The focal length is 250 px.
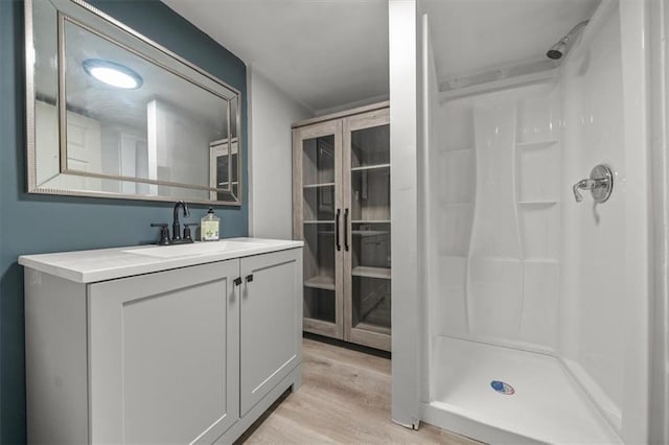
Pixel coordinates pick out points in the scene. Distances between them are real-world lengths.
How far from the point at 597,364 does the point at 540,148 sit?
1.43 metres

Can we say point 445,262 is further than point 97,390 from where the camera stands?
Yes

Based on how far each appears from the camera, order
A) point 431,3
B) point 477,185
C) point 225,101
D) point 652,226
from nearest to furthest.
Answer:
point 652,226 → point 431,3 → point 225,101 → point 477,185

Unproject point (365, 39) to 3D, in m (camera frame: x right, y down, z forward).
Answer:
(0.20, -1.20, 1.66)

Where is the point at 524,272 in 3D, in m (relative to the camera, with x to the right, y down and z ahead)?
(1.46, 0.38, 1.95)

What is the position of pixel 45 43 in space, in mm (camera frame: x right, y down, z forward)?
(-1113, -690, 975)

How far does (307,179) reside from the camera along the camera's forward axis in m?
2.31

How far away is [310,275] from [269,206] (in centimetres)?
73

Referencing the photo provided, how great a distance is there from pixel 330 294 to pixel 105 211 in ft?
5.21

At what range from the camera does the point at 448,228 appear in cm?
217

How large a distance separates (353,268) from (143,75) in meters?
1.77

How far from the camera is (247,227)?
75.5 inches

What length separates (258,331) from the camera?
120 centimetres

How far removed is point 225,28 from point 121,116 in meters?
0.86

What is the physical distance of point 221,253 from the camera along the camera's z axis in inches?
39.7

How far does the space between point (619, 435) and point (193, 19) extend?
299 cm

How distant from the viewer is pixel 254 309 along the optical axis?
3.87 feet

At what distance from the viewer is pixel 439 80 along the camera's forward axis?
6.79ft

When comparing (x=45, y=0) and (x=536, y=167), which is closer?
(x=45, y=0)

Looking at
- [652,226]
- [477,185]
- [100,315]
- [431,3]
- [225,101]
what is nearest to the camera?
[100,315]

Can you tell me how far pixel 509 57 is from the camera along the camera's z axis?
181 centimetres

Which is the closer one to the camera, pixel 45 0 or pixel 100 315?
pixel 100 315

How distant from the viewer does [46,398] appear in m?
0.83
